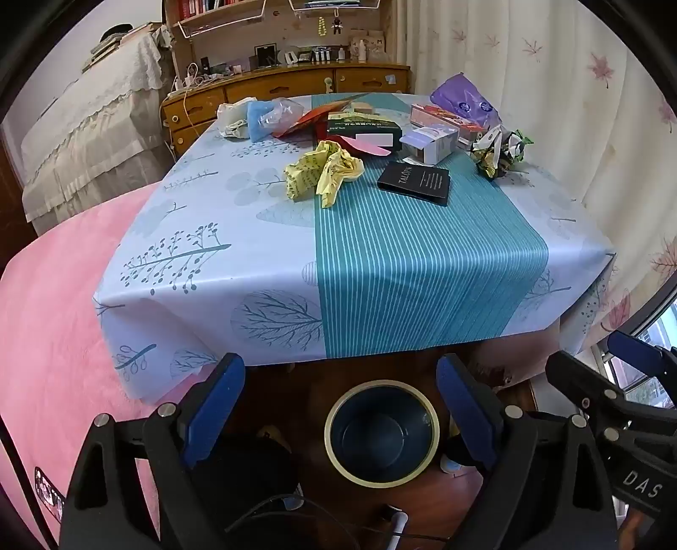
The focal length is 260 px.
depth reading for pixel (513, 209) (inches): 9.1
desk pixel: (271, 237)
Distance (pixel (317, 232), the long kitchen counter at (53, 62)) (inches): Not found.
